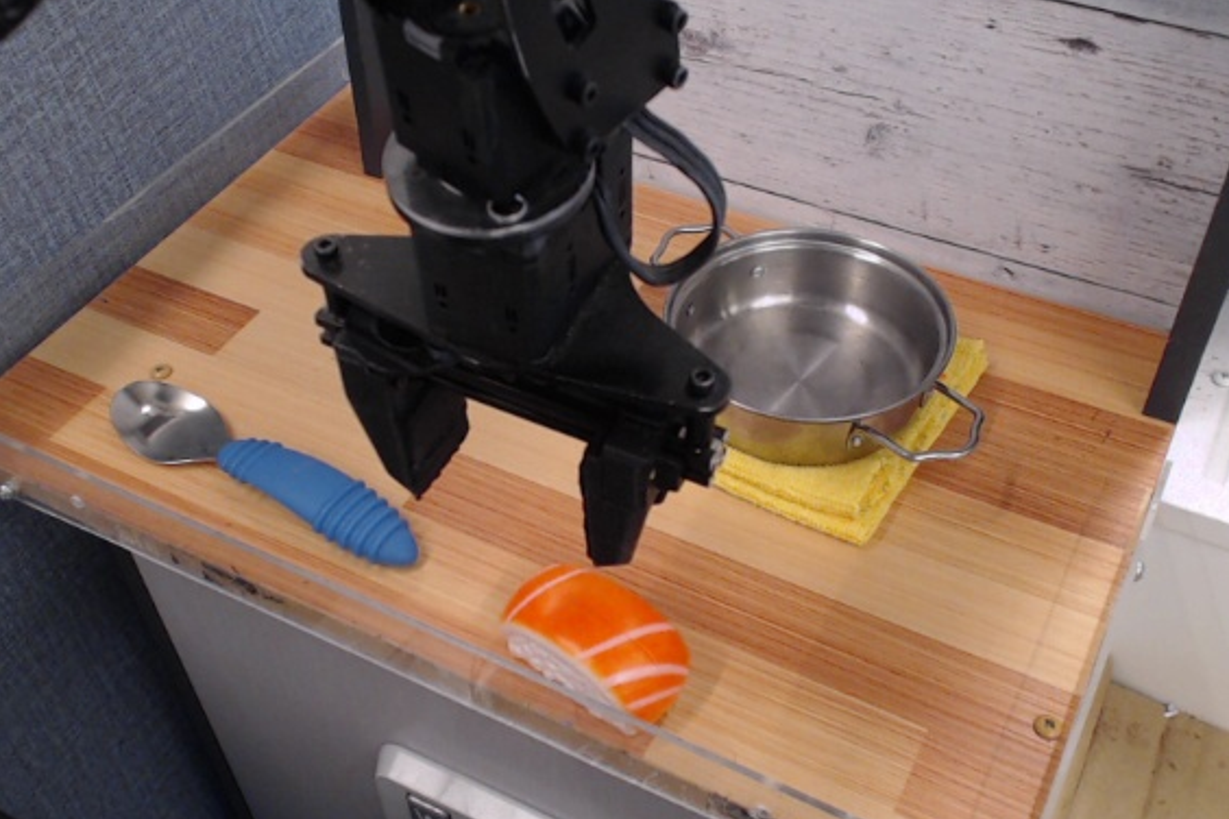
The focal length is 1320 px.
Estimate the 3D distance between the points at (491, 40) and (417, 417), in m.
0.125
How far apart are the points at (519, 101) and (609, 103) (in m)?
0.017
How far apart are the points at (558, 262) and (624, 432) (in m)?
0.041
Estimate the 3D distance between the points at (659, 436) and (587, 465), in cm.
1.7
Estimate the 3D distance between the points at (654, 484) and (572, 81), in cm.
10.1
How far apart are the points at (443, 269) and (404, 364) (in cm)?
4.7
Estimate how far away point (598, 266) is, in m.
0.285
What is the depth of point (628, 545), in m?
0.307
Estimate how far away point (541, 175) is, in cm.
24.3
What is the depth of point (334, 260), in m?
0.296
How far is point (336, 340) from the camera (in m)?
0.301
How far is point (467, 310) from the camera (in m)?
0.270
